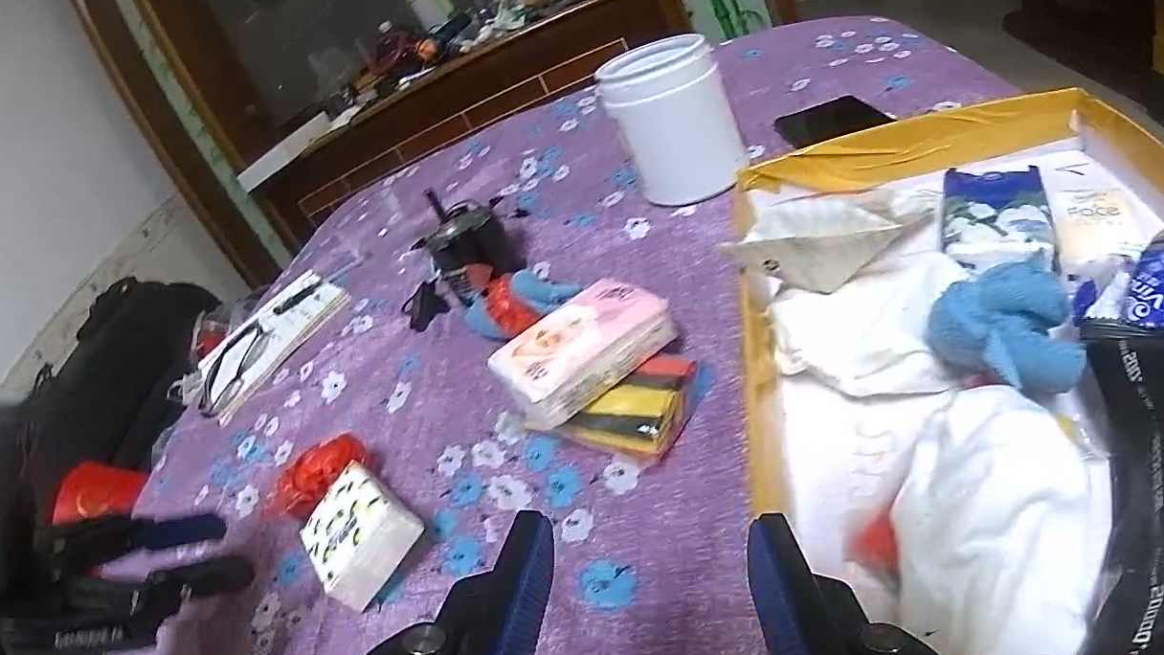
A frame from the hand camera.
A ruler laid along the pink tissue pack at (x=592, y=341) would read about 0.079m.
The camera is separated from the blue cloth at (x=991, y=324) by 0.176m.
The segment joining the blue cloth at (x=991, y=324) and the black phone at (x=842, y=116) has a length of 0.313m.
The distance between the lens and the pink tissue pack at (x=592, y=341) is 0.261m.
